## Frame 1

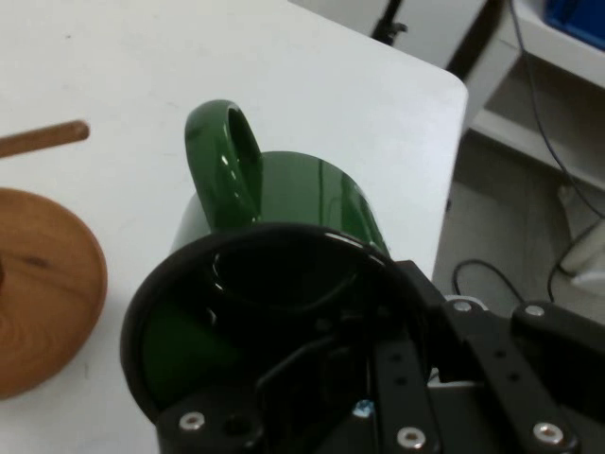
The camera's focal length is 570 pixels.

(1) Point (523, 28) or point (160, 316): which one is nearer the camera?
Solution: point (160, 316)
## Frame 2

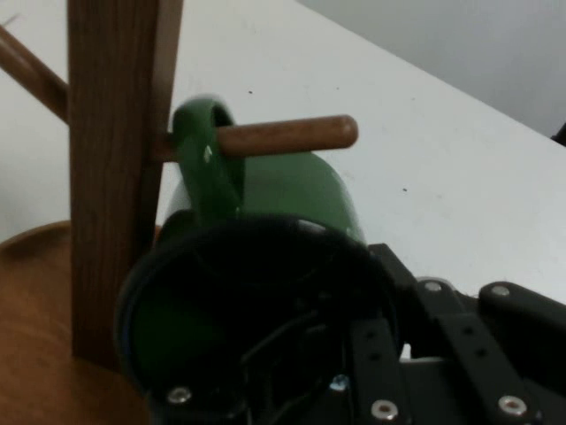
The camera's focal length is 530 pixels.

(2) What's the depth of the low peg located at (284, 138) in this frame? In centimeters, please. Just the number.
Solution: 14.7
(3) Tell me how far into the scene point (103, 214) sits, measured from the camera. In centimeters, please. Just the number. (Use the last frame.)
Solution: 17.1
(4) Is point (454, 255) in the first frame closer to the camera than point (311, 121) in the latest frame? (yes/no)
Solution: no
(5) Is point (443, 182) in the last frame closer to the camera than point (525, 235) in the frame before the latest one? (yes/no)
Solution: yes
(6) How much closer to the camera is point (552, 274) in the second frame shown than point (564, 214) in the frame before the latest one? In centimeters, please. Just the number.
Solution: 112.0
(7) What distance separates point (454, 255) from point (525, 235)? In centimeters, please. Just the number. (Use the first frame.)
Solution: 22.7
